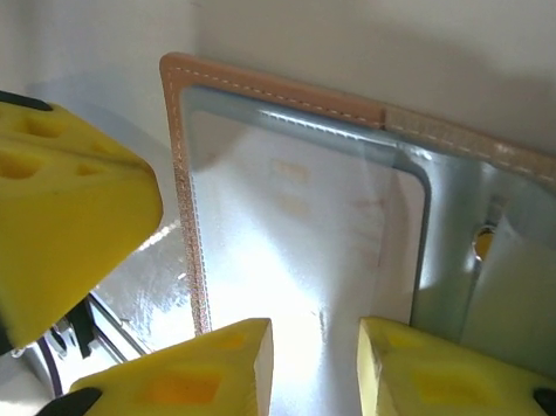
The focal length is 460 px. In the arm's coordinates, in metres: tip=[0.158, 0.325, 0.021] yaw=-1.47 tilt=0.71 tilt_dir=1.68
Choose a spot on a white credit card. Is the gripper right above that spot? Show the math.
White credit card: pixel (314, 235)
Spot straight below the gripper: (344, 317)
Gap right in the image ≈ -0.008 m
Gap up in the image ≈ 0.018 m
Image right, in the arm's axes = (cos(yaw), sin(yaw)) = (cos(-1.47), sin(-1.47)) = (0.101, -0.995)
Image up, in the arm's axes = (-sin(yaw), cos(yaw)) = (0.995, 0.101)
Move = gap right · image right + gap up · image up = -0.008 · (0.101, -0.995) + 0.018 · (0.995, 0.101) = (0.017, 0.010) m
Target = tip + move = (0.158, 0.325) + (0.017, 0.010) = (0.175, 0.335) m
Length of the move = √(0.017² + 0.010²) = 0.01972 m
Lined up (within 0.02 m)? 0.01972 < 0.02, so yes
